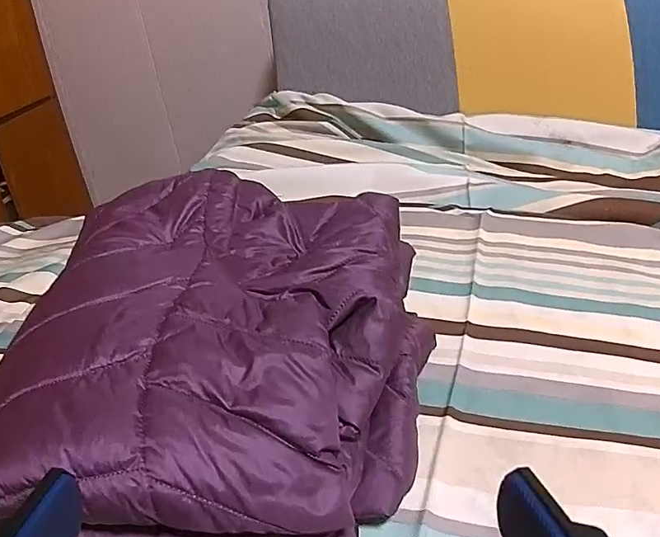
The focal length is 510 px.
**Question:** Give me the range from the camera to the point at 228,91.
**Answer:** 136.9 centimetres

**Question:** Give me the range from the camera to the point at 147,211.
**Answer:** 36.6 centimetres

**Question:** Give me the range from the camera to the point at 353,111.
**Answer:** 91.6 centimetres

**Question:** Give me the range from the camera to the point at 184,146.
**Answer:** 150.0 centimetres

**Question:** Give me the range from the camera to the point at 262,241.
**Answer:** 34.2 centimetres

